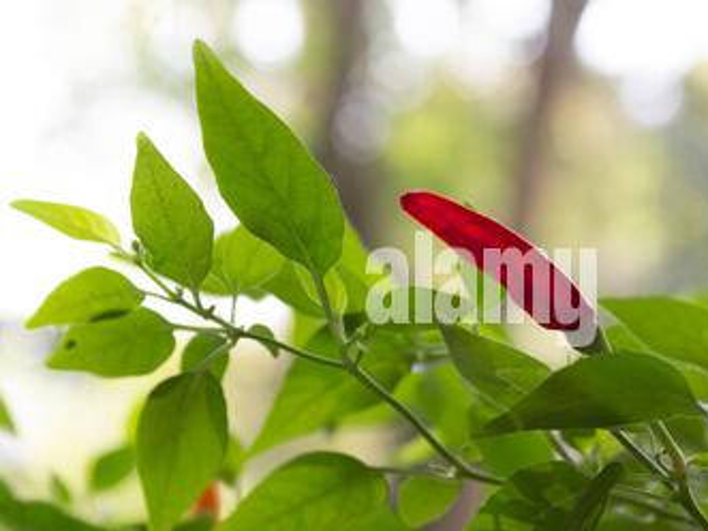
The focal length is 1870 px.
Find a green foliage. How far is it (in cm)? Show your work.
Position in the image: (266, 170)
Endpoints: (195, 46), (330, 266)
Apparent span = sqrt((330 - 195)^2 + (266 - 46)^2) = 258 px
Physical span ≈ 4.7 cm
Distance from the camera = focal length * physical span / apparent span = 1870 * 4.7 / 258 = 34.1 cm
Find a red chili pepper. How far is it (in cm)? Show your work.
Position in the image: (505, 262)
Endpoints: (405, 193), (593, 328)
Apparent span = sqrt((593 - 405)^2 + (328 - 193)^2) = 231 px
Physical span ≈ 4.2 cm
Distance from the camera = focal length * physical span / apparent span = 1870 * 4.2 / 231 = 34.0 cm
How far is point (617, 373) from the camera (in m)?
0.32
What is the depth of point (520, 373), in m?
0.33
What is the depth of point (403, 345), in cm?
39.0
